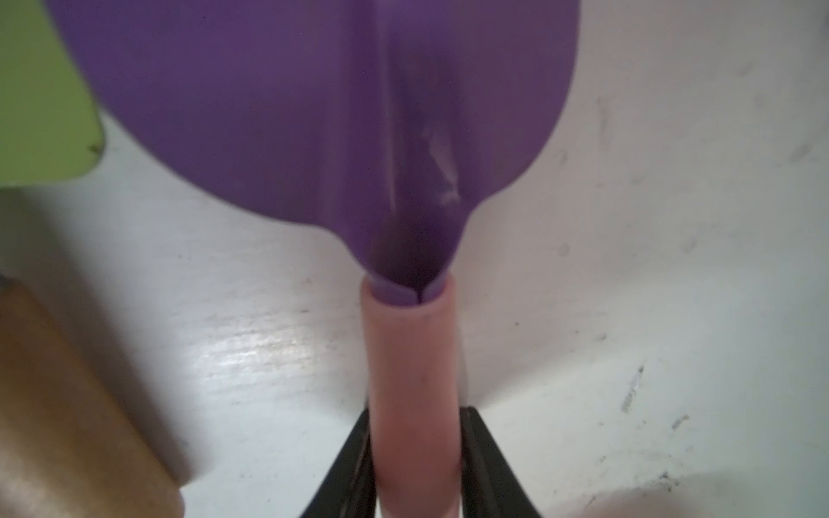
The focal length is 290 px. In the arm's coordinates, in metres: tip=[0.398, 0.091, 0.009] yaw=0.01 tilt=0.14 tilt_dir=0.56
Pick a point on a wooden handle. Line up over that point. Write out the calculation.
Wooden handle: pixel (79, 465)
Spot straight below the gripper: (415, 423)
Gap right in the picture ≈ -0.074 m
Gap up in the picture ≈ 0.022 m (as if seen from straight overhead; perspective puts the point's pixel below the landing spot)
Picture right, in the arm's axes = (cos(yaw), sin(yaw)) = (cos(0.01), sin(0.01)) = (1.000, 0.010)
Picture up, in the arm's axes = (-sin(yaw), cos(yaw)) = (-0.010, 1.000)
Move = gap right × picture right + gap up × picture up = -0.074 × (1.000, 0.010) + 0.022 × (-0.010, 1.000) = (-0.074, 0.021) m
New position = tip + move = (0.398, 0.091) + (-0.074, 0.021) = (0.324, 0.112) m
Distance to move = √((-0.074)² + 0.021²) = 0.077 m
Lined up before moving (within 0.02 m)? 0.077 ≥ 0.02, so no
